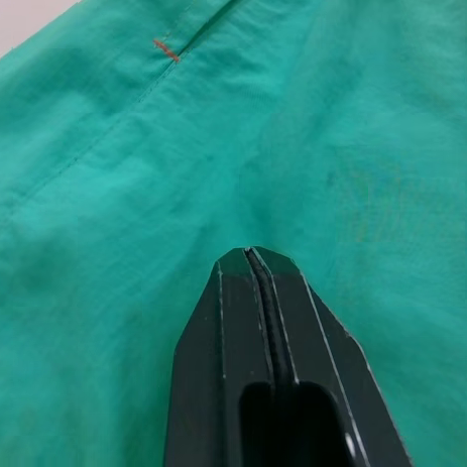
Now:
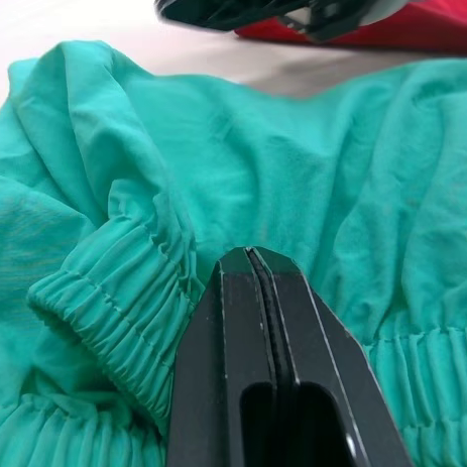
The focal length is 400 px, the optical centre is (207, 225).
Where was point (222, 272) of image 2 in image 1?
on the gripper
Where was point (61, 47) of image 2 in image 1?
out of view
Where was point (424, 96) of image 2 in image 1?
out of view
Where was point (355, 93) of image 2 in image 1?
out of view
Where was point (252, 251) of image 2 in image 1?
on the gripper
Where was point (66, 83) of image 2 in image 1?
out of view
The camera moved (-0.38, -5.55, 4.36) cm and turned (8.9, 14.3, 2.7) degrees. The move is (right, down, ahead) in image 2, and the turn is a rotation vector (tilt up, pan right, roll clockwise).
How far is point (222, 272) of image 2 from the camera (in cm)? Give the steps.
In image 1: it moves with the camera, so can't triangulate
Depth by eye: about 7.1 cm
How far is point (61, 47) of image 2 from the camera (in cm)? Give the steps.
In image 1: out of view, so can't triangulate
Depth by eye: about 13.0 cm
